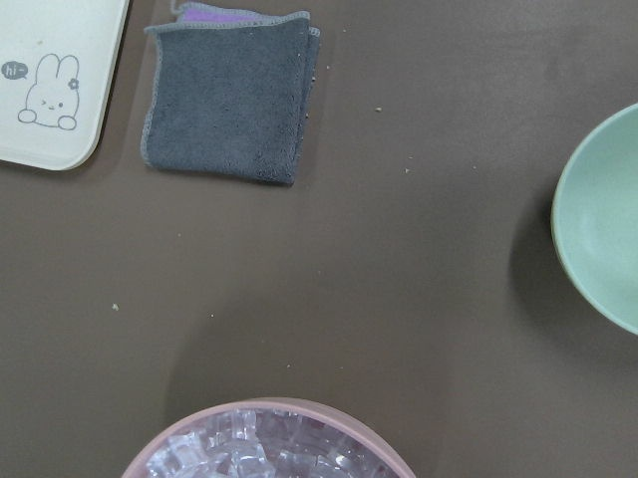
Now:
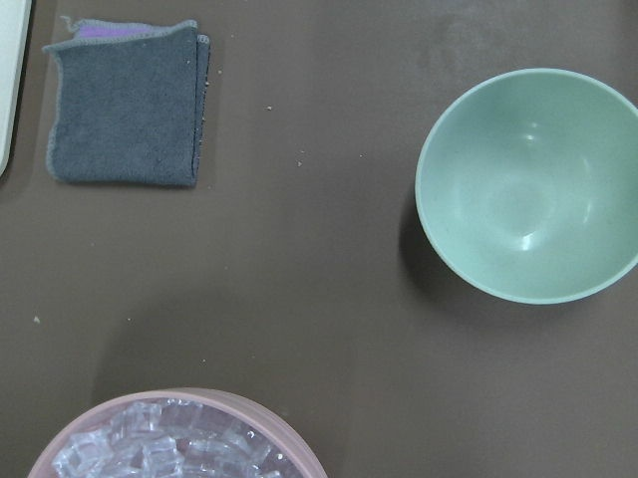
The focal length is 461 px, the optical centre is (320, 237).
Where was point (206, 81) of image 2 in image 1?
[313, 76]
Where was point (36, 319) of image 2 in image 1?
[115, 306]
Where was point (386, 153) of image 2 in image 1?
[502, 167]
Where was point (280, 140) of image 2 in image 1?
[388, 144]
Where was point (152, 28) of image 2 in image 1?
[260, 16]
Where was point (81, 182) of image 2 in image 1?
[172, 170]
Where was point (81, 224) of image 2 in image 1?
[169, 213]
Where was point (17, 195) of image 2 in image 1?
[104, 178]
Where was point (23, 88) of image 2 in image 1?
[118, 68]
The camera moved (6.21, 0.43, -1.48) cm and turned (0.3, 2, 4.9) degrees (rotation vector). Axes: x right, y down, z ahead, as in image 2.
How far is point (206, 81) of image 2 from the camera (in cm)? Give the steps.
Match in image 1: (313, 76)
Lens distortion: small
Corrected for the turn = (313, 76) rotated by (-0.3, -2, -4.9) degrees = (283, 80)
Disparity in x = 283 − 206 = 77 px
Pixels from centre = 283 − 320 = -37 px
Depth = (focal length × move right − pixels from centre × move ahead) ÷ disparity = (461 × 6.21 − (-37) × (-1.48)) ÷ 77 = (2862.81 − 54.76) ÷ 77 = 2808.05 ÷ 77 = 36.5 cm
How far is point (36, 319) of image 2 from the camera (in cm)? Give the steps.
Match in image 1: (115, 306)
Lens distortion: small
Corrected for the turn = (115, 306) rotated by (-0.3, -2, -4.9) degrees = (102, 328)
Disparity in x = 102 − 36 = 66 px
Pixels from centre = 102 − 320 = -218 px
Depth = (focal length × move right − pixels from centre × move ahead) ÷ disparity = (461 × 6.21 − (-218) × (-1.48)) ÷ 66 = (2862.81 − 322.64) ÷ 66 = 2540.17 ÷ 66 = 38.5 cm
